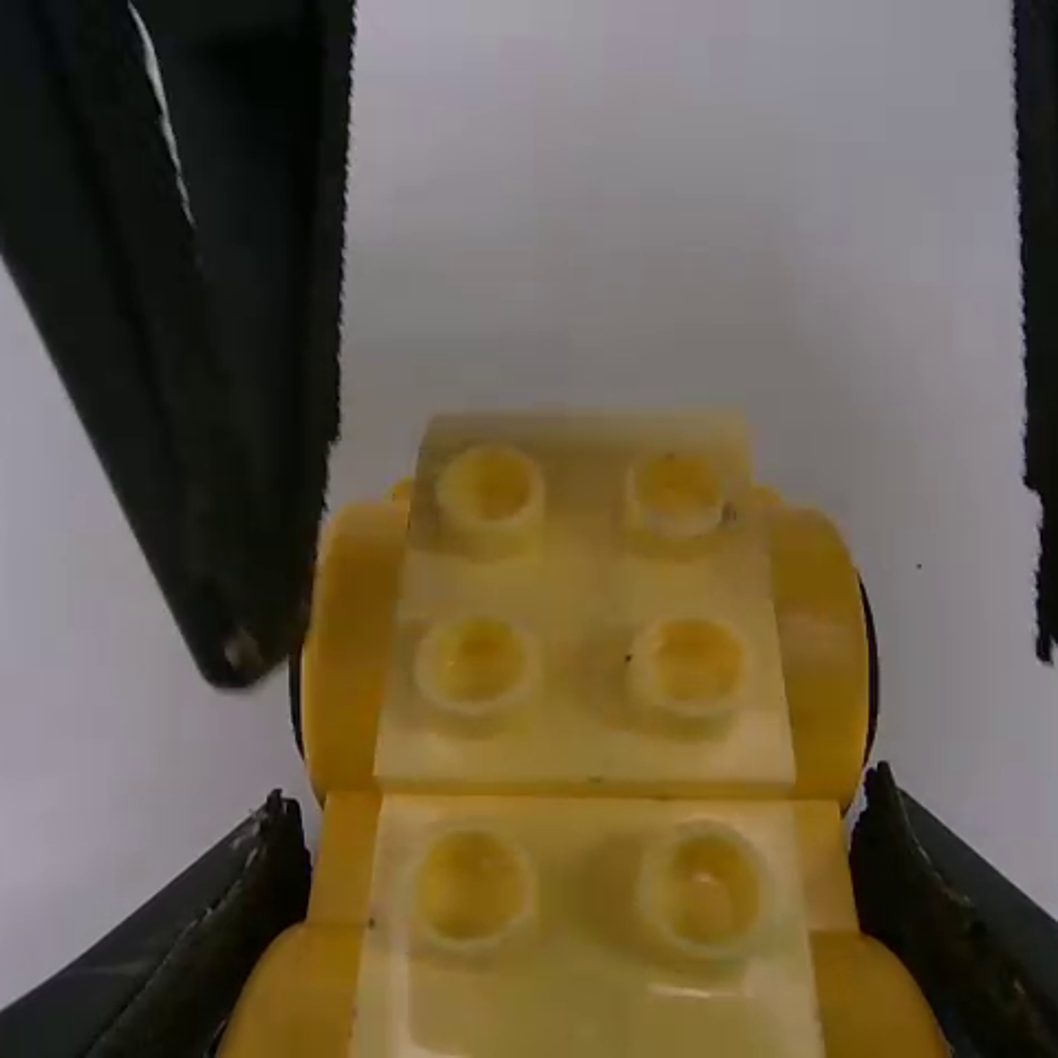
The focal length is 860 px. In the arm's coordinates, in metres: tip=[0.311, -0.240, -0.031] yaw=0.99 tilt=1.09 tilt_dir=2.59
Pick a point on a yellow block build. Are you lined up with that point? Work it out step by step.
Yellow block build: at (583, 640)
Going straight down, the gripper lands at: (556, 849)
Offset right in the image: about 0.004 m
Offset up in the image: about 0.008 m
Image right, in the arm's axes = (cos(yaw), sin(yaw)) = (cos(0.99), sin(0.99)) = (0.549, 0.836)
Image up, in the arm's axes = (-sin(yaw), cos(yaw)) = (-0.836, 0.549)
Move = offset right * image right + offset up * image up = 0.004 * (0.549, 0.836) + 0.008 * (-0.836, 0.549) = (-0.004, 0.008) m
Goal = tip + move = (0.311, -0.240) + (-0.004, 0.008) = (0.307, -0.232) m
Length of the move = sqrt((-0.004)^2 + 0.008^2) = 0.009 m
Lined up (within 0.02 m)? 0.009 < 0.02, so yes
